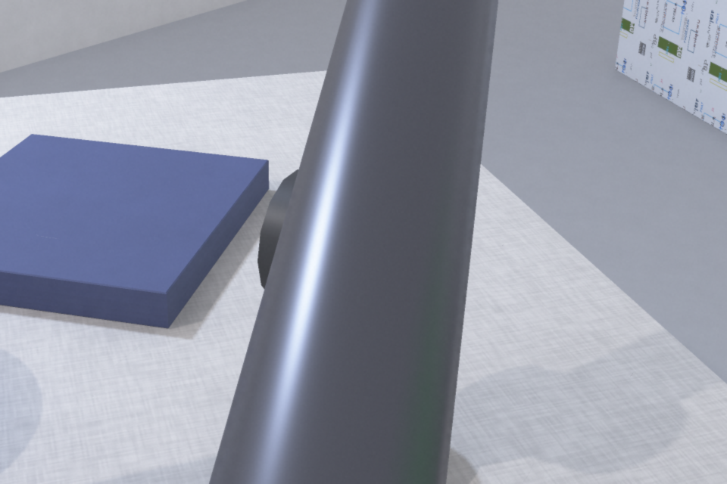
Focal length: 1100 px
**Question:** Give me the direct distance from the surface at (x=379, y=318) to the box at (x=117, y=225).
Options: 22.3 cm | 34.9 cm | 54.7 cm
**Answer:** 54.7 cm

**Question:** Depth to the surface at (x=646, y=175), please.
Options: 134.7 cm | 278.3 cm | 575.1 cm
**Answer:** 278.3 cm

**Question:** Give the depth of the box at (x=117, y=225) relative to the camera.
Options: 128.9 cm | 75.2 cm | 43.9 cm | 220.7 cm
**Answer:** 75.2 cm

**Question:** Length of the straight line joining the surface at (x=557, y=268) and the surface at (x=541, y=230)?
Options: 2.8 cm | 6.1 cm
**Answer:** 6.1 cm

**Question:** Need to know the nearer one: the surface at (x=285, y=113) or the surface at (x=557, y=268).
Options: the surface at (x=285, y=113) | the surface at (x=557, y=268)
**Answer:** the surface at (x=557, y=268)

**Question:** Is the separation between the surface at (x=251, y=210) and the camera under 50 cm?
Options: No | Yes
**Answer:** No

